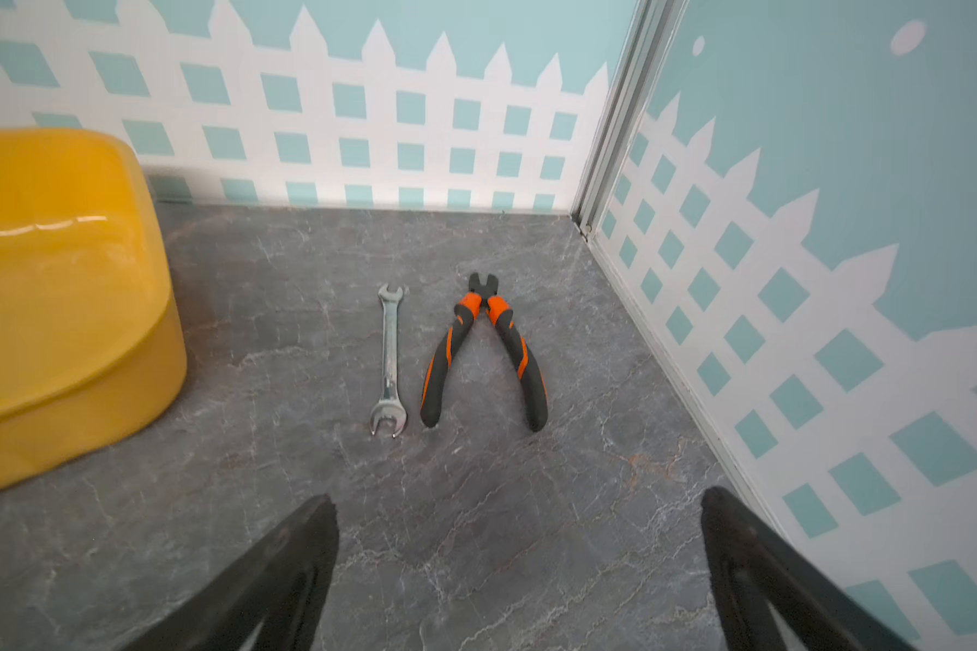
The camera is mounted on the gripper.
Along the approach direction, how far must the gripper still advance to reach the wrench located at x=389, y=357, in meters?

about 0.177 meters

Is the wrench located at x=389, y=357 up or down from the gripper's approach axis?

down

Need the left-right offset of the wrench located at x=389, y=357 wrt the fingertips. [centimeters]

9.9 centimeters left

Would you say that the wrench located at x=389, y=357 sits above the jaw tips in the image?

yes

